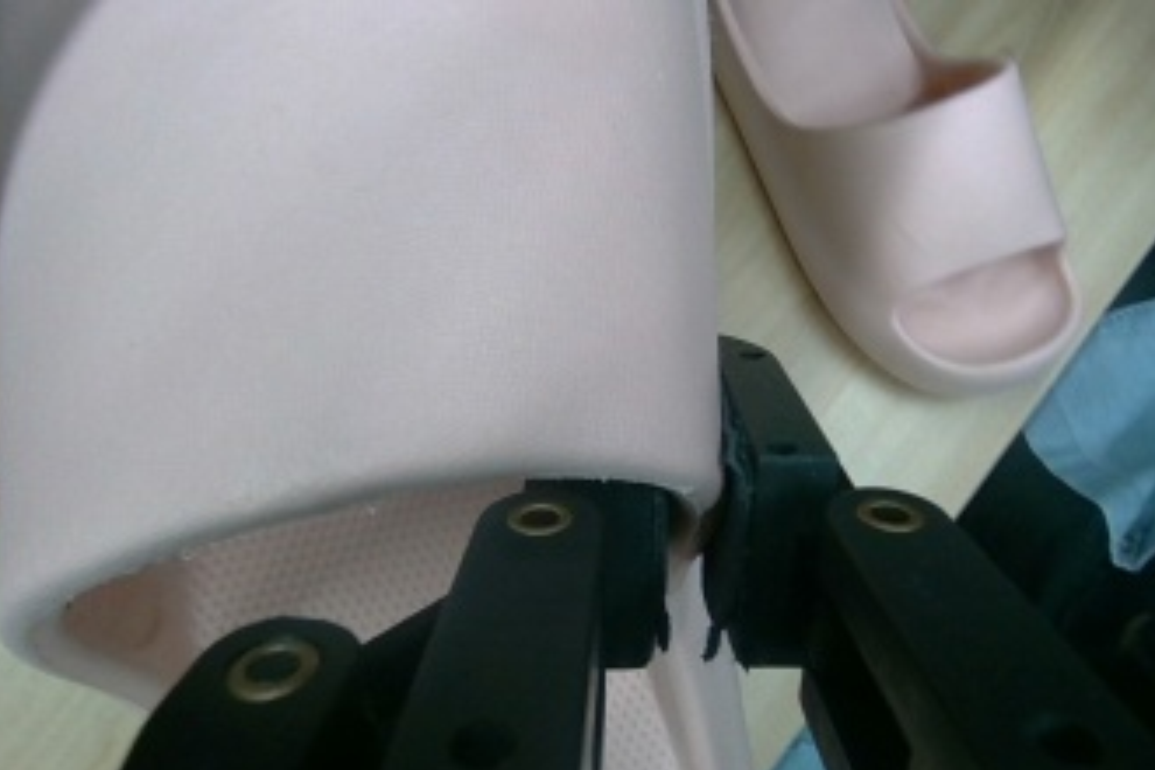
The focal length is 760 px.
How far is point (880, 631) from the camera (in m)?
0.066
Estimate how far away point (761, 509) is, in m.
0.086
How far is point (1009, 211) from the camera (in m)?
0.313
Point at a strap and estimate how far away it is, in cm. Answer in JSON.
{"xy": [911, 194], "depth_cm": 30.9}
